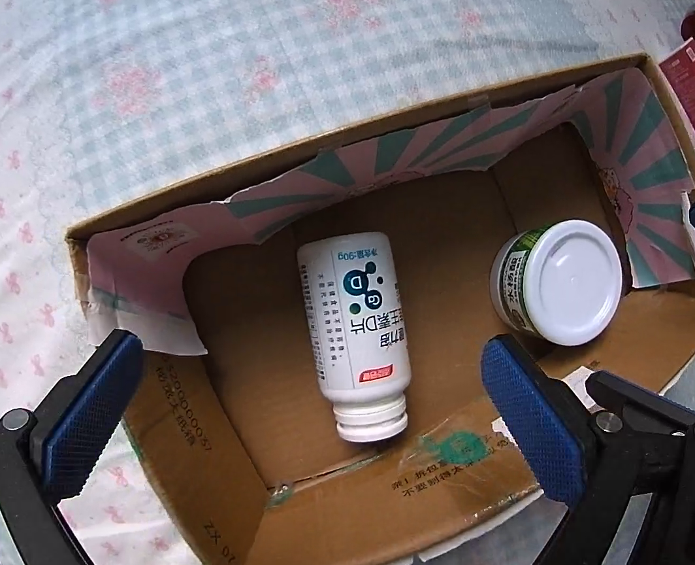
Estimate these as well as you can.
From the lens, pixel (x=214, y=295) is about 8.7 in away.
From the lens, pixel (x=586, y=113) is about 9.0 in away.
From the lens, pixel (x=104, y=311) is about 5.4 in away.
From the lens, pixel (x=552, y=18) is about 9.9 in away.
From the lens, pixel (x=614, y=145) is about 8.6 in away.
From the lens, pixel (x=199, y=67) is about 8.9 in away.
